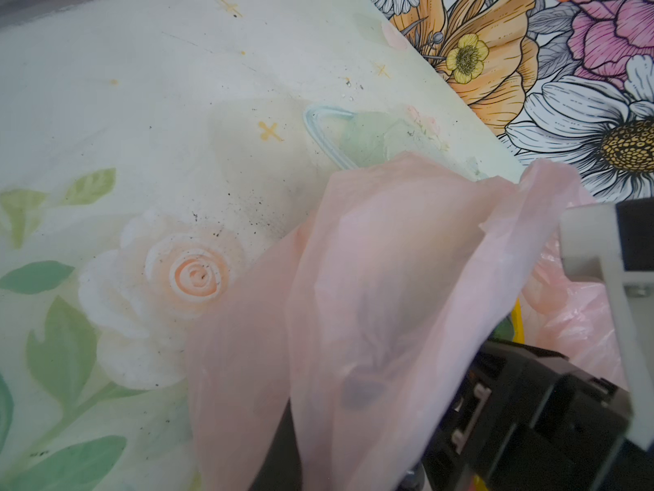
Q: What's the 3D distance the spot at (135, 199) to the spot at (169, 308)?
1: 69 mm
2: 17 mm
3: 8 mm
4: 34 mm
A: 1
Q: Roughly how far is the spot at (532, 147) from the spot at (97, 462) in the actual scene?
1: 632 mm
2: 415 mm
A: 1
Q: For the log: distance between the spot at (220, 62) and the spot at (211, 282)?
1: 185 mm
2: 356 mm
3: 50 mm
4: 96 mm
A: 1
